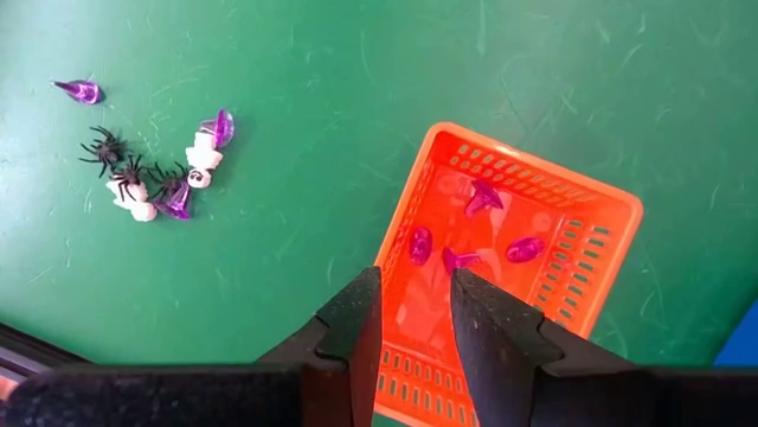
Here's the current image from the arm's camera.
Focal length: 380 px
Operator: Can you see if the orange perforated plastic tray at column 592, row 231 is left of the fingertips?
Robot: no
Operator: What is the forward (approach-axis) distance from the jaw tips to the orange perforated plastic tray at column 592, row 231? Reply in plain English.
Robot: Roughly 10.0 cm ahead of the tips.
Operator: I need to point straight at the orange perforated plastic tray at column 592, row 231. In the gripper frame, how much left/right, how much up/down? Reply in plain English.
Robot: It's 10.6 cm right and 2.5 cm down in the gripper's frame.
